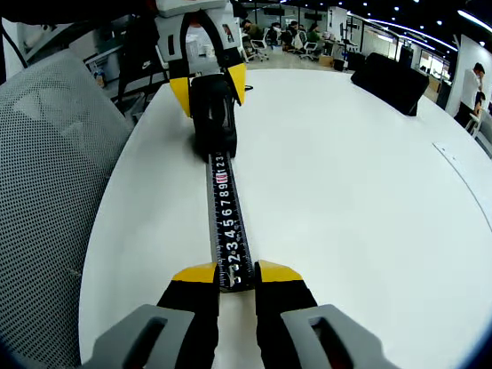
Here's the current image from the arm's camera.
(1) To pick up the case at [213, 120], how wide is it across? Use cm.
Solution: 4.5
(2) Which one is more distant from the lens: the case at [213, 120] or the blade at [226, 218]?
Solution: case
